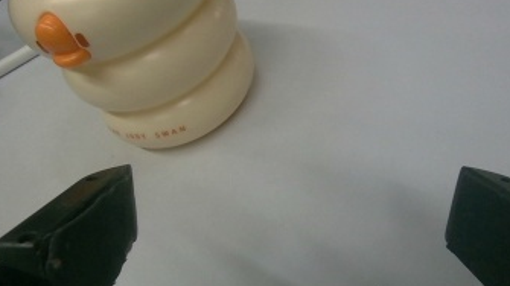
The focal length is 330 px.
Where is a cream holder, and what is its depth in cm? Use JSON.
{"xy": [146, 44], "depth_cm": 14.6}
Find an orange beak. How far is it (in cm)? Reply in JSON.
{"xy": [57, 41], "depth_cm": 13.1}
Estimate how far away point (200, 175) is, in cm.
18.4
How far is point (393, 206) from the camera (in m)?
0.14
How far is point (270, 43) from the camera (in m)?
0.24
